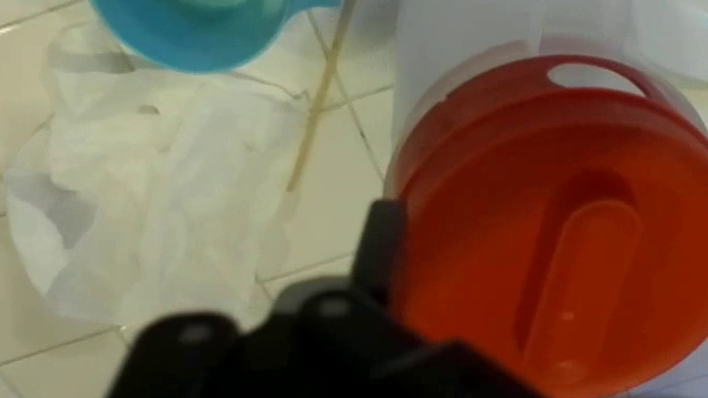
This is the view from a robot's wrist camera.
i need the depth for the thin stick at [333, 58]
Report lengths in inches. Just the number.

18.8

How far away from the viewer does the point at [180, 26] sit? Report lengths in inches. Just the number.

17.0

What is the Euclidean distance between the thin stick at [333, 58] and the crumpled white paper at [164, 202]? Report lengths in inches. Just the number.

5.3

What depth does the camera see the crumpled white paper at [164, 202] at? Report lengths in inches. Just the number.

19.4

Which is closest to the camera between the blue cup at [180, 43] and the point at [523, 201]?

point at [523, 201]

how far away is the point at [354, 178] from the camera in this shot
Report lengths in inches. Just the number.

20.7

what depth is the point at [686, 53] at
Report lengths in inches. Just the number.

17.6

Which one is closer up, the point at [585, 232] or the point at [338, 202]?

point at [585, 232]

